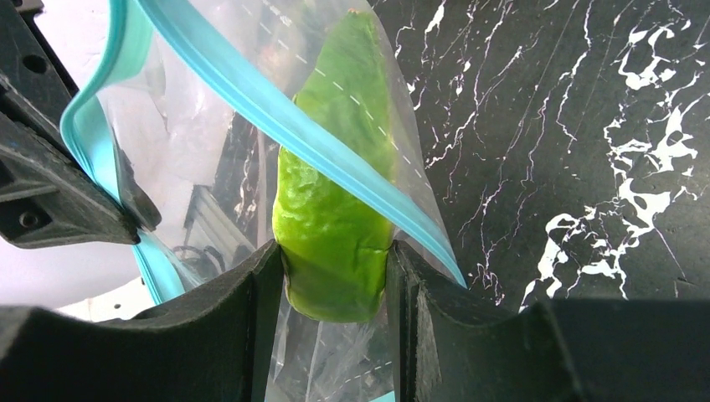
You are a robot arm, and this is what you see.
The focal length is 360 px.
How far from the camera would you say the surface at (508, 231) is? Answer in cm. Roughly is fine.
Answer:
Approx. 29 centimeters.
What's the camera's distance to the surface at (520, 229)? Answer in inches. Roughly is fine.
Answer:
Approx. 11 inches.
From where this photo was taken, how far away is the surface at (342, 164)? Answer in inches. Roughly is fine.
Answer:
Approx. 4 inches.
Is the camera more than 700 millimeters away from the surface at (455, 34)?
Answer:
Nope.
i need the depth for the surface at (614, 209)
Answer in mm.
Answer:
Approx. 240 millimeters.
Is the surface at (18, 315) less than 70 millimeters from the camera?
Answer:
Yep.
